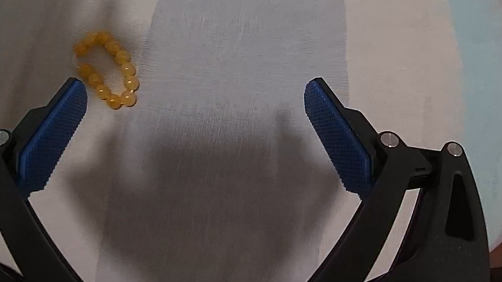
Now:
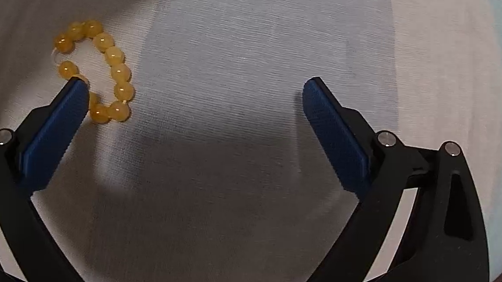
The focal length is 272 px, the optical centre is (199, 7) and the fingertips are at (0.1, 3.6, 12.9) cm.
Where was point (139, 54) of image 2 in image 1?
[141, 55]
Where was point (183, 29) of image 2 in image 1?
[173, 35]
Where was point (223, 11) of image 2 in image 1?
[204, 20]
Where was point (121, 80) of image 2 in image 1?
[129, 75]
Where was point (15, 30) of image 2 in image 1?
[39, 41]
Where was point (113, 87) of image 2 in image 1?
[122, 80]
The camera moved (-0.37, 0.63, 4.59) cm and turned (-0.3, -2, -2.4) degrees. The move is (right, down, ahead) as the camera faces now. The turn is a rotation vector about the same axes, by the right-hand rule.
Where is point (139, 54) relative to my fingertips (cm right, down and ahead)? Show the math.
In image 1: (141, 55)
Lens distortion: small
With the camera's turn undone = (141, 55) rotated by (0.3, 2, 2.4) degrees = (149, 51)
Disparity in x = 149 − 139 = 10 px
Pixels from centre = 149 − 199 = -50 px
Depth = (focal length × move right − pixels from centre × move ahead) / disparity = (272 × (-0.37) − (-50) × 4.59) / 10 = (-100.64 − (-229.5)) / 10 = 128.86 / 10 = 12.9 cm
Right of the camera = (x − centre x) × depth / focal length = (139 − 199) × 12.9 / 272 = -2.8 cm
Down from the camera = (y − centre y) × depth / focal length = (54 − 7) × 12.9 / 272 = 2.2 cm
Offset = (right, down, depth) − fingertips = (-2.8, 2.2, 12.9) − (0.1, 3.6, 12.9) = (-2.9, -1.4, 0.0) cm
If I closed now, would that point be between the fingertips? maybe
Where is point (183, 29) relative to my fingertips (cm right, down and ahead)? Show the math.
In image 1: (173, 35)
Lens distortion: small
With the camera's turn undone = (173, 35) rotated by (0.3, 2, 2.4) degrees = (181, 33)
Disparity in y = 33 − 29 = 4 px, too small to triangulate
Estimated depth ≈ 14.4 cm
Right of the camera = (x − centre x) × depth / focal length = (183 − 199) × 14.4 / 272 = -0.8 cm
Down from the camera = (y − centre y) × depth / focal length = (29 − 7) × 14.4 / 272 = 1.2 cm
Offset = (right, down, depth) − fingertips = (-0.8, 1.2, 14.4) − (0.1, 3.6, 12.9) = (-0.9, -2.4, 1.5) cm
If I closed now, would that point be between the fingertips? no
